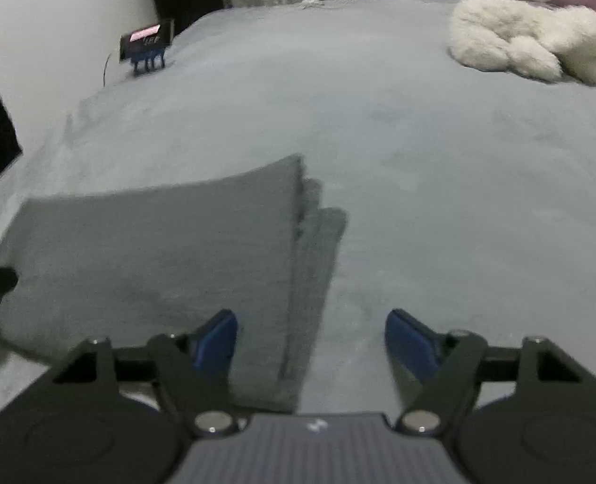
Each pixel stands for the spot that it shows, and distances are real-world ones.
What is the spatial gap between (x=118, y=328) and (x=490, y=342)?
0.613ft

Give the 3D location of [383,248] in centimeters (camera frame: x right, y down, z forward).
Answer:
(5.0, 0.4, 20.4)

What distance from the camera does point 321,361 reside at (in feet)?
0.522

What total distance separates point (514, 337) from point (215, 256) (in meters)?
0.161

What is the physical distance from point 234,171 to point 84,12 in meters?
1.728

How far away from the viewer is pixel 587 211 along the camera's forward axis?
186 mm

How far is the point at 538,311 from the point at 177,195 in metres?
0.231

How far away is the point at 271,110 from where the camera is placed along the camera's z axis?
383 mm

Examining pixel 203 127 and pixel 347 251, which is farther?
pixel 203 127

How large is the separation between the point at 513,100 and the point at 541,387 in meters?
0.376

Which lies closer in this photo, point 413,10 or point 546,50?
point 546,50

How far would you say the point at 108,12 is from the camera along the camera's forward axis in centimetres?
138.3

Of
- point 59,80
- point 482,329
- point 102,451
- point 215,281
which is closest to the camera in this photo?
point 102,451

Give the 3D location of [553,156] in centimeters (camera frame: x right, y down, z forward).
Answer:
(22.0, -7.4, 23.7)

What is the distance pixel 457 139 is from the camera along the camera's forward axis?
276 millimetres

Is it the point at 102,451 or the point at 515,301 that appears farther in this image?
the point at 515,301

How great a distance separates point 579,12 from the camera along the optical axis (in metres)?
0.305

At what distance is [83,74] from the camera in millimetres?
1299

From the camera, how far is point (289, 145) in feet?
1.026

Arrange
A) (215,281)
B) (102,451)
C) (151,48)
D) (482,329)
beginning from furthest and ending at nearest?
1. (151,48)
2. (215,281)
3. (482,329)
4. (102,451)

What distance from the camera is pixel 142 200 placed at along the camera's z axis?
23.3 cm

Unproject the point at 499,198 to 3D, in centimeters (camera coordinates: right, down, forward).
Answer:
(14.0, -3.0, 21.4)

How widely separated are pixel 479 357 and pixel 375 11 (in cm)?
103.8
